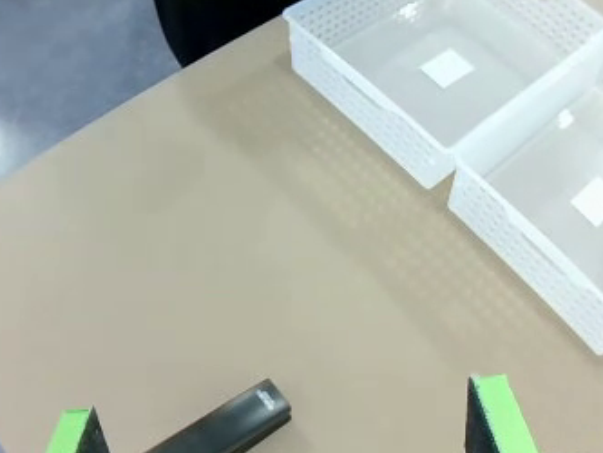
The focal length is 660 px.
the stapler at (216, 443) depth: 0.43 meters.
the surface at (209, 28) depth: 0.88 meters.
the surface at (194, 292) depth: 0.53 meters.
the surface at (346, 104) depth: 0.62 meters.
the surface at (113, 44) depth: 1.90 meters.
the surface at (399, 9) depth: 0.71 meters.
